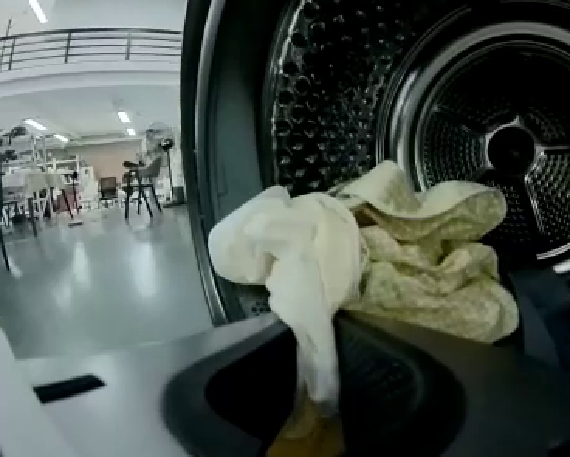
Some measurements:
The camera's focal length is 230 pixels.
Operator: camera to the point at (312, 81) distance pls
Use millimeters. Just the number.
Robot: 348
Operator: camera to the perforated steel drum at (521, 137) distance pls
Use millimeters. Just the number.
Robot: 270
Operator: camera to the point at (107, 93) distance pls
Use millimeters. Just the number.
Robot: 3726
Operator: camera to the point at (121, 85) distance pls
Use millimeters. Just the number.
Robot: 3655
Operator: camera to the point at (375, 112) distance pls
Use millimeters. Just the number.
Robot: 456
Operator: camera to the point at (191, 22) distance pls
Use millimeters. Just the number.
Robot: 164
